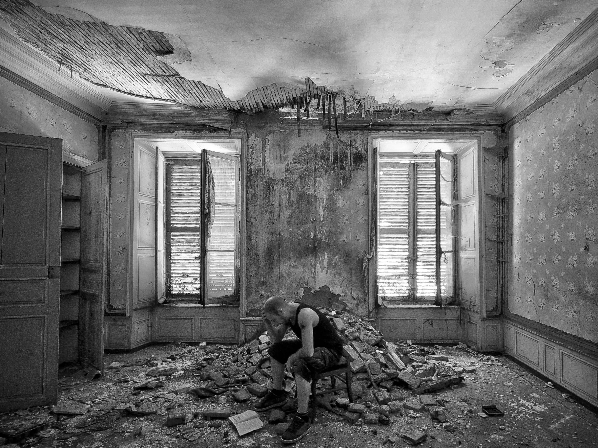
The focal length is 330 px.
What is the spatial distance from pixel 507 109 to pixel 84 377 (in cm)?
655

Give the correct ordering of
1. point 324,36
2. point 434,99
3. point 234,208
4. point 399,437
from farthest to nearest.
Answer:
1. point 234,208
2. point 434,99
3. point 324,36
4. point 399,437

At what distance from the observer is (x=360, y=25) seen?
298 centimetres

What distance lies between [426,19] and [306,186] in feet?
8.67

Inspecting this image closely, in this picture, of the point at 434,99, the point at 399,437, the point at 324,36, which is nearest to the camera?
the point at 399,437

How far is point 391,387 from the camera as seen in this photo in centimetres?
347

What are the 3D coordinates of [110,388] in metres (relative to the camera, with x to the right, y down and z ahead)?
(-2.08, 1.83, 3.71)

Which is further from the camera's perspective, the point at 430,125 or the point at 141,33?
the point at 430,125

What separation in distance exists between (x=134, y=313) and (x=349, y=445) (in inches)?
149

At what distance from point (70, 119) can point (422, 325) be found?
19.0 ft

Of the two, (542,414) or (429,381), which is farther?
(429,381)

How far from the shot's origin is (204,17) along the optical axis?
9.71ft

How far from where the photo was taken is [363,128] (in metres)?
5.02

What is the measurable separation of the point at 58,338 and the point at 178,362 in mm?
1567

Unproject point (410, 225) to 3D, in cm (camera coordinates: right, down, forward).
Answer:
(189, 2, 550)

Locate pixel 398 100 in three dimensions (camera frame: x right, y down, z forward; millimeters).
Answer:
(1363, -1688, 4525)

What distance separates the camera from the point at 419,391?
11.1 ft

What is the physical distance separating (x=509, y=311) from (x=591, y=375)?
1.58 m

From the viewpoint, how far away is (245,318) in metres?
4.90

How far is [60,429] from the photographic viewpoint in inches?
113

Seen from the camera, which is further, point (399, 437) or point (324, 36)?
point (324, 36)

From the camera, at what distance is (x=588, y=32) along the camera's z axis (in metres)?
2.89

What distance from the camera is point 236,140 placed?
17.1ft
